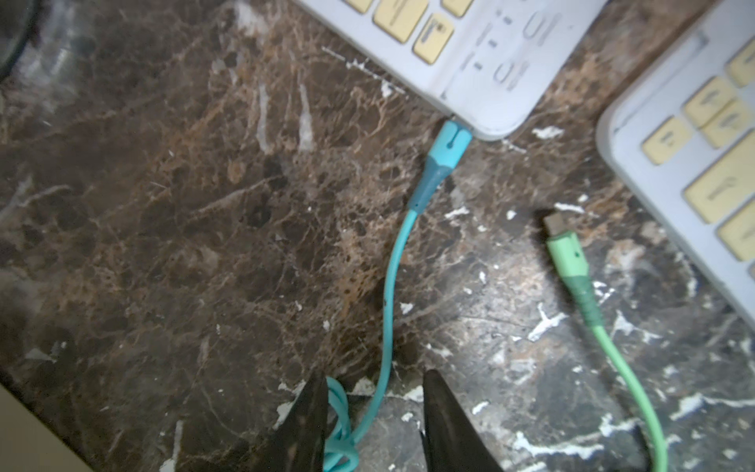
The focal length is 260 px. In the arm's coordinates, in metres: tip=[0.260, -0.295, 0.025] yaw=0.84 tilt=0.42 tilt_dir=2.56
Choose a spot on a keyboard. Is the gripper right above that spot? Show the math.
Keyboard: at (674, 130)
Where the gripper would land: (376, 368)
Error right in the picture ≈ 0.101 m
Error up in the picture ≈ 0.084 m
Picture right, in the arm's axes = (cos(yaw), sin(yaw)) = (cos(0.84), sin(0.84)) = (0.667, 0.745)
Picture up, in the arm's axes = (-sin(yaw), cos(yaw)) = (-0.745, 0.667)
Move = error right × picture right + error up × picture up = 0.101 × (0.667, 0.745) + 0.084 × (-0.745, 0.667) = (0.005, 0.131) m
Goal = tip + move = (0.260, -0.295) + (0.005, 0.131) = (0.265, -0.164) m
Distance to move = √(0.005² + 0.131²) = 0.131 m
Lined up (within 0.02 m)? 0.131 ≥ 0.02, so no
